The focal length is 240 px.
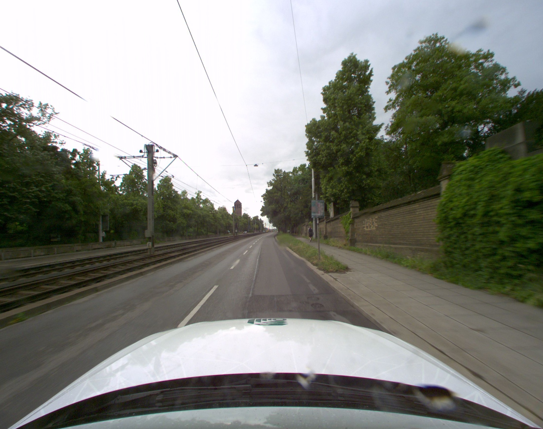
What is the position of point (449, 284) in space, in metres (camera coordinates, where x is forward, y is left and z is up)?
(5.62, -4.13, -1.63)

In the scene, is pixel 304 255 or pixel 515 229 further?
pixel 304 255

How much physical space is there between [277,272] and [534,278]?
641cm

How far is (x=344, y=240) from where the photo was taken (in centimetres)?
1733

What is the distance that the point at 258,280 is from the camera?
24.2 ft

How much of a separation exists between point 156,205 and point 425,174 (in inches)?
1721

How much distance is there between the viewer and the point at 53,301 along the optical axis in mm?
4939

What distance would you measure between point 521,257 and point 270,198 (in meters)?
53.8

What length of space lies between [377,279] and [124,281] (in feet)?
25.0

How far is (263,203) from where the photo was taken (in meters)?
60.8

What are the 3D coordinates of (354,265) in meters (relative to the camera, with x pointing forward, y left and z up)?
(9.25, -3.20, -1.95)

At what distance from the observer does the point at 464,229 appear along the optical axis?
594cm

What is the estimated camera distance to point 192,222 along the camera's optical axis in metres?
58.2

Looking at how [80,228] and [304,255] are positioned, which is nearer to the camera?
[304,255]

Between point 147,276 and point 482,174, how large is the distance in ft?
34.3

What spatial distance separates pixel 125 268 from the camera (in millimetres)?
11034

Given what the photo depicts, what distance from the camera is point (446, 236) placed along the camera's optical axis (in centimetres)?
643

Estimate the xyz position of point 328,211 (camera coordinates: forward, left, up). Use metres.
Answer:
(24.44, -5.77, 0.24)

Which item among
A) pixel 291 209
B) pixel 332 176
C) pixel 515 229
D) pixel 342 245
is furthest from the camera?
pixel 291 209

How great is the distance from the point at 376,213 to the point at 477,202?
21.3ft

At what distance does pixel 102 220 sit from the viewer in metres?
29.7

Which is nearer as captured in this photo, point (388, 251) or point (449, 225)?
point (449, 225)

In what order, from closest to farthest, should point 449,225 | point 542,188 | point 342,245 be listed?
point 542,188
point 449,225
point 342,245
